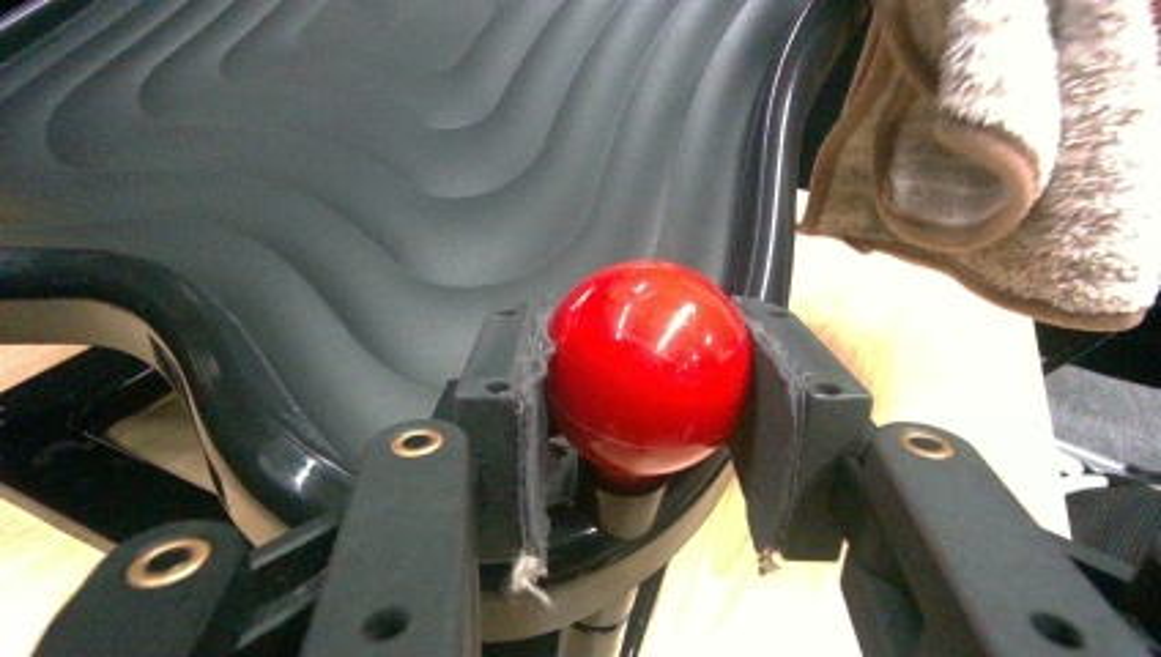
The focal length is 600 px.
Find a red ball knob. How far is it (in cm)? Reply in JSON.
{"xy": [647, 368], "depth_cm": 8.5}
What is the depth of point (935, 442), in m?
0.073
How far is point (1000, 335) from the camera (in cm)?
37.9
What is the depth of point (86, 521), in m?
0.198
